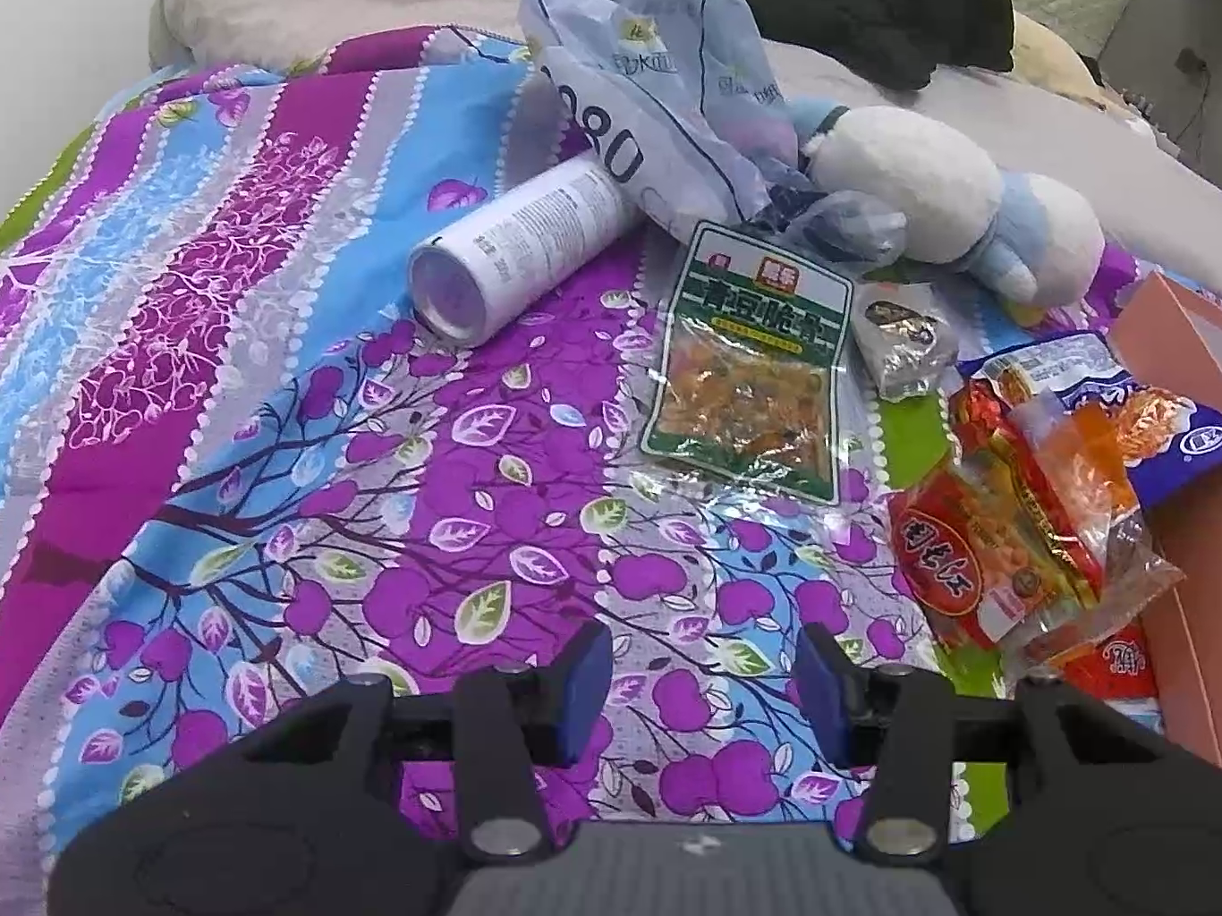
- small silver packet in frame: true
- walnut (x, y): no walnut in this image
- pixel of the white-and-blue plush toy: [956, 190]
